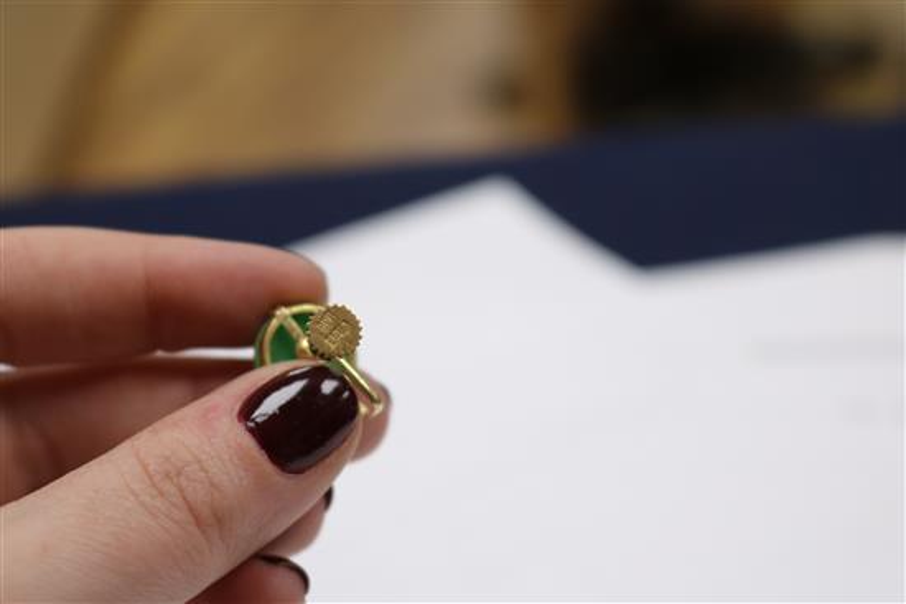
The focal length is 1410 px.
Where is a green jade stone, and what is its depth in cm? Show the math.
Position in the image: (287, 343)
Opposite edges: (256, 338), (354, 359)
Apparent size = √((354 − 256)² + (359 − 338)²) = 100 px
Physical size ≈ 1.2 cm
Distance = focal length × physical size / apparent size = 1410 × 1.2 / 100 = 16.9 cm
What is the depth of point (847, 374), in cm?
23.5
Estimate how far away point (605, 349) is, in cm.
24.5
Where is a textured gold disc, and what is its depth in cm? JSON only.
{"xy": [335, 333], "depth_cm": 15.3}
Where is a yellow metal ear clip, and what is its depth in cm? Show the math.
Position in the image: (317, 343)
Opposite edges: (270, 316), (382, 400)
Apparent size = √((382 − 270)² + (400 − 316)²) = 140 px
Physical size ≈ 1.5 cm
Distance = focal length × physical size / apparent size = 1410 × 1.5 / 140 = 15.1 cm
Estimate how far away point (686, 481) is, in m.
0.219
